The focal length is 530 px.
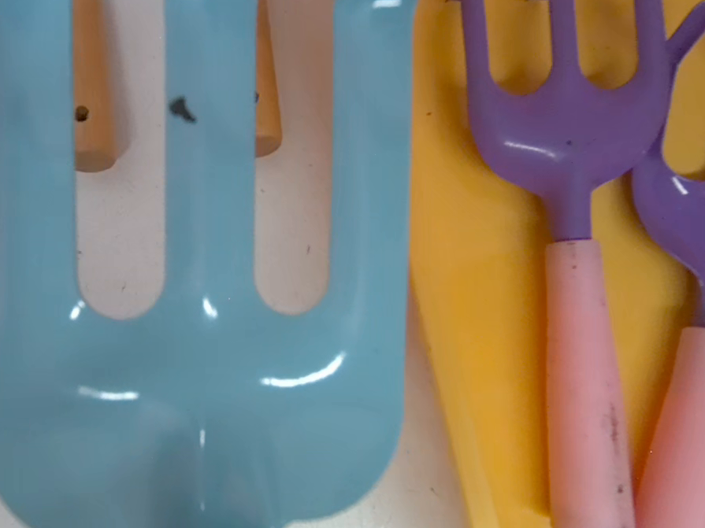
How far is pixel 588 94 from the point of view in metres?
0.228

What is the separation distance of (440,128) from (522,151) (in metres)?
0.034

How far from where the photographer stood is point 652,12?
9.21 inches

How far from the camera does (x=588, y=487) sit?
21.1cm

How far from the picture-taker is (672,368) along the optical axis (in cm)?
24.6

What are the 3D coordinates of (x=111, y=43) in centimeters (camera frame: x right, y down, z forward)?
(-11.1, -9.7, 22.7)

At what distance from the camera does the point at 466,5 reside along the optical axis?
22.7 centimetres

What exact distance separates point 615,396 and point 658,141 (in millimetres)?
94

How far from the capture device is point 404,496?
0.734 feet

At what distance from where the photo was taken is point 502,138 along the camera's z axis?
0.733 feet

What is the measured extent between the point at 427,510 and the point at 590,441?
2.46 inches

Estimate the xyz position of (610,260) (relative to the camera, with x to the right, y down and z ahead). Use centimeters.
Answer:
(9.6, -0.1, 24.6)

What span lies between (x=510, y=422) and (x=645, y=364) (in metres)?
0.055

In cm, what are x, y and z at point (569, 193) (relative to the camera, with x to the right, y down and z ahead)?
(7.5, -2.4, 22.5)

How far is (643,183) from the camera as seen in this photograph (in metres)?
0.243

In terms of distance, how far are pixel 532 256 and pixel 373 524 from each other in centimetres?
12.0

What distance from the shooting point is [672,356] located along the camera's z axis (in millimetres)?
246
